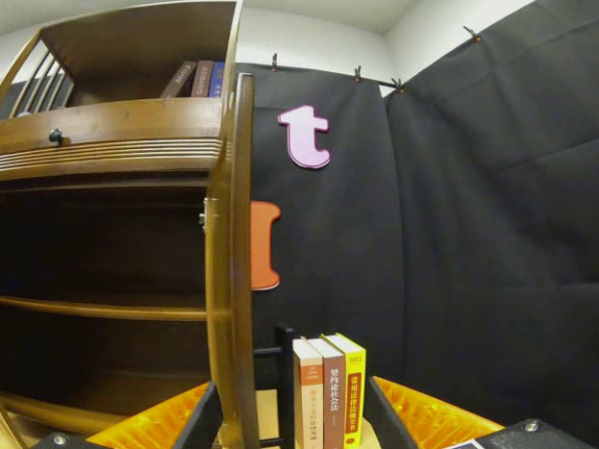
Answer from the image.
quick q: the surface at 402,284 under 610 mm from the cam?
no
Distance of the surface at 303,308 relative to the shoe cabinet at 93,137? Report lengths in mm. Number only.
841
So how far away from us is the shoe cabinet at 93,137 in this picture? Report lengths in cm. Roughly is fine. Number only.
39
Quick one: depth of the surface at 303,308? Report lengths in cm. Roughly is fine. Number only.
99
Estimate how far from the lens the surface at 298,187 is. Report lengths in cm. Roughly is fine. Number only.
108
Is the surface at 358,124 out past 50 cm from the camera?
yes
